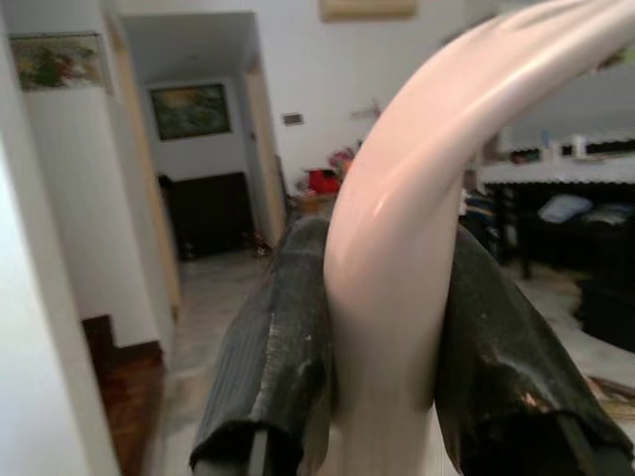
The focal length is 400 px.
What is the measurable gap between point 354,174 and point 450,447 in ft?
0.153

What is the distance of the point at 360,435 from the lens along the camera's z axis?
73mm

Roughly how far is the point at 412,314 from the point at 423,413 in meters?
0.024

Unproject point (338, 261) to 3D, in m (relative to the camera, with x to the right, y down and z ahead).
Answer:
(0.003, 0.004, 0.061)

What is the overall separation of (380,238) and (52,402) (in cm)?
96.1

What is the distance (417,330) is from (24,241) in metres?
0.865

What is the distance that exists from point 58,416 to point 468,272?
973 mm

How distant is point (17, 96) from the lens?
792 millimetres

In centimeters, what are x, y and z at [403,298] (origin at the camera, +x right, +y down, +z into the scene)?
(1.3, 1.0, 6.0)

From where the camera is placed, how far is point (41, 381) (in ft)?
2.513

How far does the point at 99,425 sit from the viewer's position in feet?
2.839

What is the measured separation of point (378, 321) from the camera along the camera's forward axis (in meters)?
0.062

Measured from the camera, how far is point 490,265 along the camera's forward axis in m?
0.070

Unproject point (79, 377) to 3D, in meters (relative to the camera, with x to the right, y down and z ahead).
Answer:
(-0.507, 0.304, 0.820)

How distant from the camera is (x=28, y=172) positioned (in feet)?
2.528

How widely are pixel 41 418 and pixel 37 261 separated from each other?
0.318m

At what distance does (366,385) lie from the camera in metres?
0.067

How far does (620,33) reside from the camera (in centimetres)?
6.2
